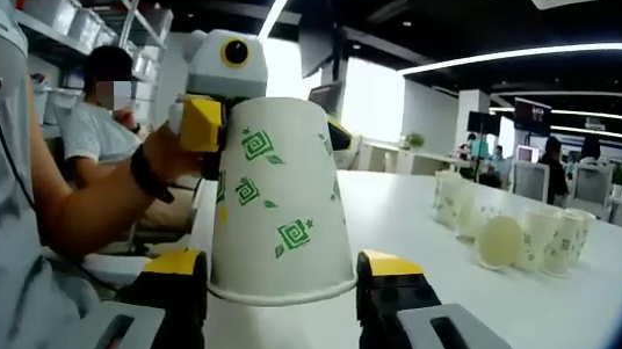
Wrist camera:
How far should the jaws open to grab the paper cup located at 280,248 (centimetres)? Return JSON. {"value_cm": 5.3}
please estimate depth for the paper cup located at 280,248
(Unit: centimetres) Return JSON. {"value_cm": 8.7}
